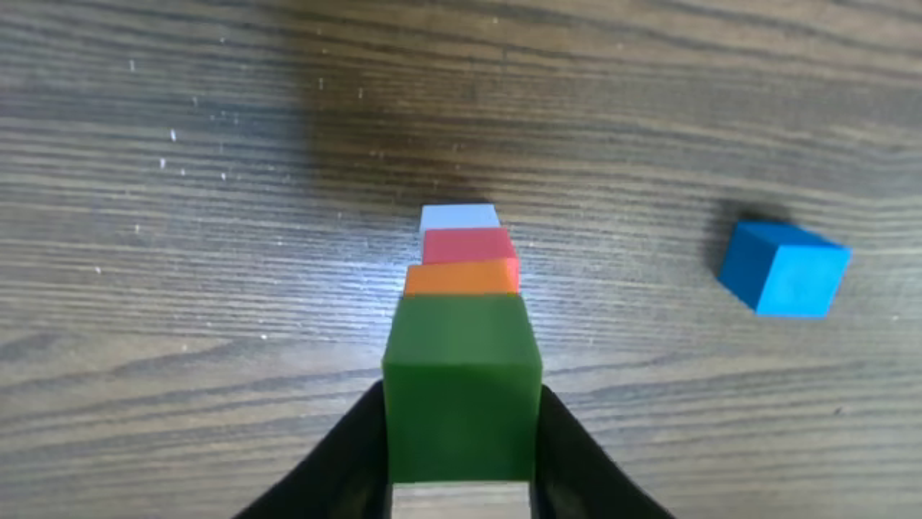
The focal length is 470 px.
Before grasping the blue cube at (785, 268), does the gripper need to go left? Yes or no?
No.
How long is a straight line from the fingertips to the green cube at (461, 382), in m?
0.022 m.
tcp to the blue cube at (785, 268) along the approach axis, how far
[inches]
2.7 in.
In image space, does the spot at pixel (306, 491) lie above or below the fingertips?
Below.
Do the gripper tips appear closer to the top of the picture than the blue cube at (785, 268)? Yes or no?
No.
